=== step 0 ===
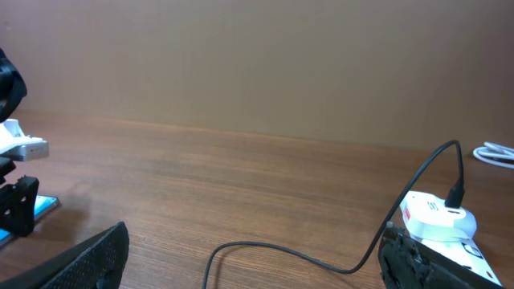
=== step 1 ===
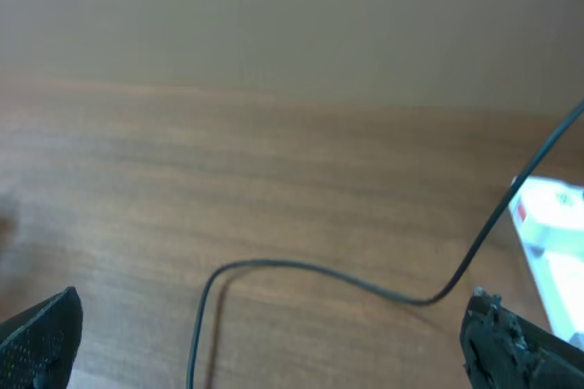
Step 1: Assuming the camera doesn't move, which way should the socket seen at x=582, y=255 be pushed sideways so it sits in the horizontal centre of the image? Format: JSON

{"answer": "left"}

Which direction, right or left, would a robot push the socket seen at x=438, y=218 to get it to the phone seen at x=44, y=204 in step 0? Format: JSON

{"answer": "left"}

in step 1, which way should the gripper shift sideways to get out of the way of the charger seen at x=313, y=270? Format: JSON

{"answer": "left"}

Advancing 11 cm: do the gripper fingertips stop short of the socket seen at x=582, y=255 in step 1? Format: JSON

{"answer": true}

